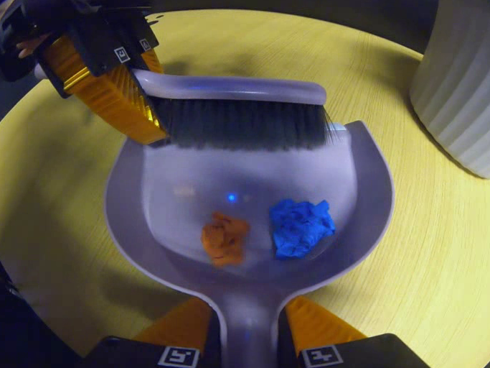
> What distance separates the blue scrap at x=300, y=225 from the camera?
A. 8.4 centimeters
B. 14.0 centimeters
B.
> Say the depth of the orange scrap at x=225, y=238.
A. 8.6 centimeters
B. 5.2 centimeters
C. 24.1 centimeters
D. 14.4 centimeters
D.
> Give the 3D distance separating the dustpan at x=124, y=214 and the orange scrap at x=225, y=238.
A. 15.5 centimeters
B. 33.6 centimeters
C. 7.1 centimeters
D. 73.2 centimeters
C.
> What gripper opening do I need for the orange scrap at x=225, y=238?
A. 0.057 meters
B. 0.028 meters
B.
